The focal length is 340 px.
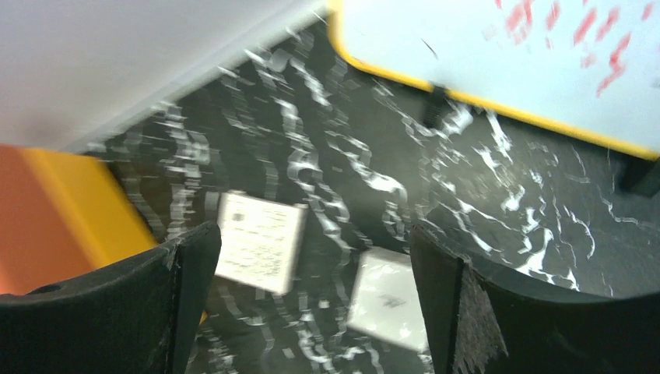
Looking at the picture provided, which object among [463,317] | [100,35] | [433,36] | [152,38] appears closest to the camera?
[463,317]

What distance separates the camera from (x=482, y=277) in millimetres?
84

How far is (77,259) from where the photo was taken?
0.28m

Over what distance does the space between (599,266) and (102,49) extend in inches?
17.89

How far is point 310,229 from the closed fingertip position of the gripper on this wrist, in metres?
0.17

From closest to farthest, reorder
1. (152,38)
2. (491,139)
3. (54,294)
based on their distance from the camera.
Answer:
(54,294)
(491,139)
(152,38)

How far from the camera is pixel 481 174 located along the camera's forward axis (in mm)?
274

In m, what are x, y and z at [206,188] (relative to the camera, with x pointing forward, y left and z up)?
(0.353, 0.130, 0.002)

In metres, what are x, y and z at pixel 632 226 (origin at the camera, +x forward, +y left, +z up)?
(0.241, -0.218, -0.026)

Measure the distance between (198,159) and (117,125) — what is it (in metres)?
0.12

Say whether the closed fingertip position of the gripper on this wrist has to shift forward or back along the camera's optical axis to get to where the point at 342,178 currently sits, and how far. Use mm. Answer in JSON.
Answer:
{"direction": "forward", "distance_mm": 160}

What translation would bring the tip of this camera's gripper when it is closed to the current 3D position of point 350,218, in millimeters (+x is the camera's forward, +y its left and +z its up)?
(156, -26, -8)

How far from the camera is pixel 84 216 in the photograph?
316 mm

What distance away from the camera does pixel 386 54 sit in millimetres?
264

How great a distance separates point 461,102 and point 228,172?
23.1 cm

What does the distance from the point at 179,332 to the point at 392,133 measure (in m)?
0.23

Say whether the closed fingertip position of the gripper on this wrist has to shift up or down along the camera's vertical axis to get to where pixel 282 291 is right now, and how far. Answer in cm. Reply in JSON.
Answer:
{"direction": "down", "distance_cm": 7.4}

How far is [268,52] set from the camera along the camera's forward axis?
33.9cm

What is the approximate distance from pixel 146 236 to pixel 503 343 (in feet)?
1.23

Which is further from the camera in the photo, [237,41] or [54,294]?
[237,41]

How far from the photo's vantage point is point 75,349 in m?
0.07

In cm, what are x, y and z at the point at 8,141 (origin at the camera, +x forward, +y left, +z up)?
(38.4, 37.0, 5.6)

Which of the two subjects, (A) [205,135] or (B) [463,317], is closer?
(B) [463,317]

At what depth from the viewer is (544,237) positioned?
0.26m

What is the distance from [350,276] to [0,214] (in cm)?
28.2

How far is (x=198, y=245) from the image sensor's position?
0.13 metres
